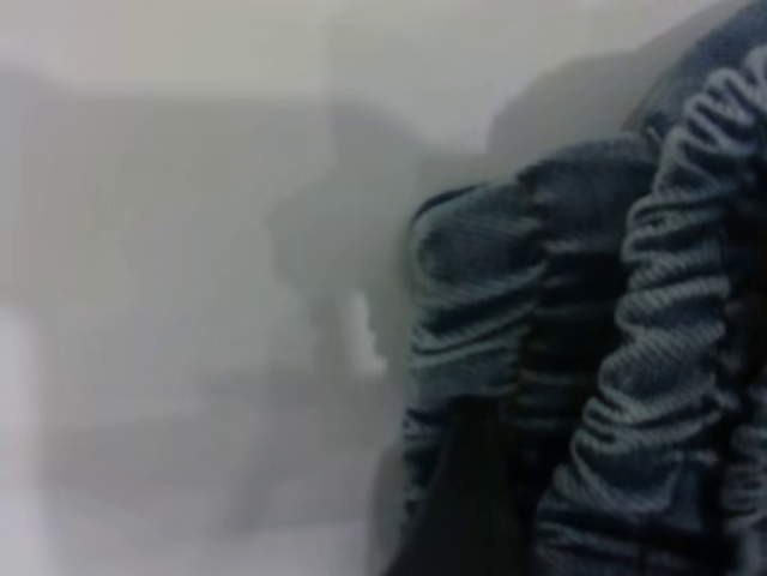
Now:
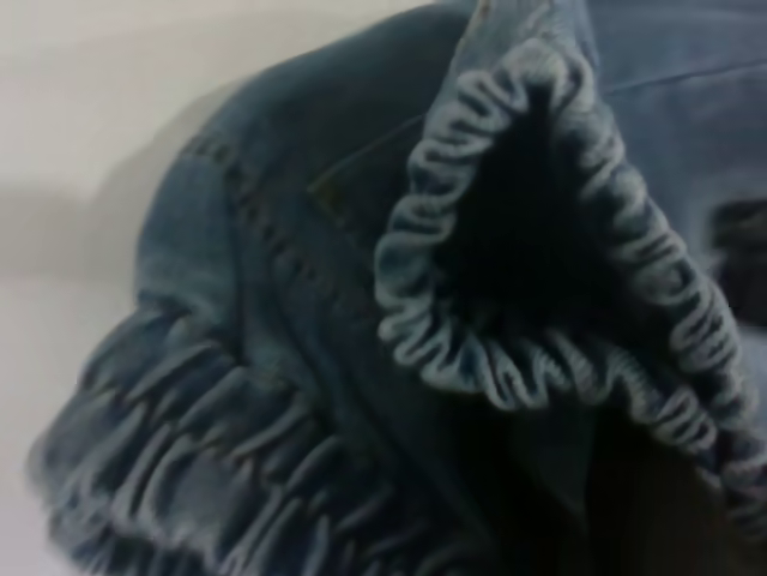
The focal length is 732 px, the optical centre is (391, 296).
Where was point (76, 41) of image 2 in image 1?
out of view
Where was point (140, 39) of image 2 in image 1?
out of view
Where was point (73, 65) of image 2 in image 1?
out of view
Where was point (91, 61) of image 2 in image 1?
out of view
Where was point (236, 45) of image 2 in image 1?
out of view
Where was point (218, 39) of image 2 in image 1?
out of view
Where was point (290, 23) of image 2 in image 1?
out of view
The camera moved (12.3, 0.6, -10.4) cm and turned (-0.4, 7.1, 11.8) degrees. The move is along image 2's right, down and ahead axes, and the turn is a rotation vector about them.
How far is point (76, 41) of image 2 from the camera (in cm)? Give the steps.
In image 1: out of view, so can't triangulate
Depth ≈ 22.1 cm
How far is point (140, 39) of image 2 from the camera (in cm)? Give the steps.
In image 1: out of view, so can't triangulate
Depth ≈ 23.1 cm
